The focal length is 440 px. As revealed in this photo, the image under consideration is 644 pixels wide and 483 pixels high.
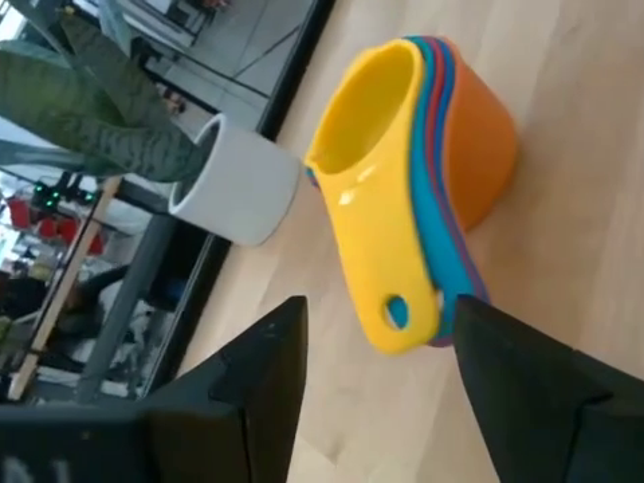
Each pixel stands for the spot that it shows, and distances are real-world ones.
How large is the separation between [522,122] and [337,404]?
168mm

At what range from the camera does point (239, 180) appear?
0.348 m

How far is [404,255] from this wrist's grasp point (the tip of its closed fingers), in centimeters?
3.5

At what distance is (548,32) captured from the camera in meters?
0.216

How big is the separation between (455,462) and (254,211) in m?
0.252

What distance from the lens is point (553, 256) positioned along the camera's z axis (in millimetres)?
162

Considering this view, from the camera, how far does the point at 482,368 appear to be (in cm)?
8.6

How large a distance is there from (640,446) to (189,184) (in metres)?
0.366

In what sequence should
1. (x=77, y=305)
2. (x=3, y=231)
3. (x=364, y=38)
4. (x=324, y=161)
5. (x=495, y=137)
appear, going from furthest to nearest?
(x=3, y=231)
(x=77, y=305)
(x=364, y=38)
(x=324, y=161)
(x=495, y=137)

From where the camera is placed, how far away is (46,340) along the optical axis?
2.365 metres

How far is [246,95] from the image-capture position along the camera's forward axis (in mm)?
3330

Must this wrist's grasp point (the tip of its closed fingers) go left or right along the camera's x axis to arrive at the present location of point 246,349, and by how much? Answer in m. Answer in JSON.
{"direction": "left", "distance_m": 0.028}

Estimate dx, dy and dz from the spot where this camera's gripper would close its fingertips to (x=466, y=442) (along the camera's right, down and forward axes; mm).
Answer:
(39, 55, 50)

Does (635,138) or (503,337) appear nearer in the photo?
(503,337)

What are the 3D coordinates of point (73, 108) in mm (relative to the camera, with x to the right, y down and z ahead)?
(-163, -88, 291)

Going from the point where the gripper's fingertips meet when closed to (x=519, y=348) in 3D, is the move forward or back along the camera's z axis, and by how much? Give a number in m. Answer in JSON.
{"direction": "back", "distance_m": 0.035}

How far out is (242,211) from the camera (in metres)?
0.359

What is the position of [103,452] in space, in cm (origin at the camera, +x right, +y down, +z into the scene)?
(-1.8, 1.8, 3.7)

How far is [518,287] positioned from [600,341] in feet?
0.123

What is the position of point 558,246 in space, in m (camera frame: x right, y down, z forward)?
(0.091, 0.002, 0.163)

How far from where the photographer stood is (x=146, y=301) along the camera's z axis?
2.236 metres

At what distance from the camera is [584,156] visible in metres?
0.170

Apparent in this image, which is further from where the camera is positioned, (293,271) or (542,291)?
(293,271)

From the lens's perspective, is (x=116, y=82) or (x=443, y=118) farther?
(x=116, y=82)

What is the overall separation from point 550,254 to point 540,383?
0.114m

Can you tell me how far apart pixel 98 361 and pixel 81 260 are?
546 millimetres

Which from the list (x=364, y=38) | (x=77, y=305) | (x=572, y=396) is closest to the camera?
(x=572, y=396)
